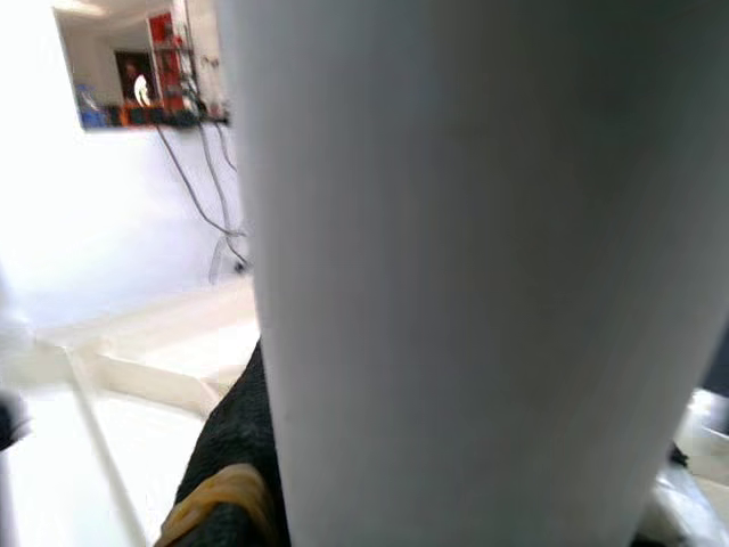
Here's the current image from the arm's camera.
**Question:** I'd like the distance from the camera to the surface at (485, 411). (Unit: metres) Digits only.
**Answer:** 0.051

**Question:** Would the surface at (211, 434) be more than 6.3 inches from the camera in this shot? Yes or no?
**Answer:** no

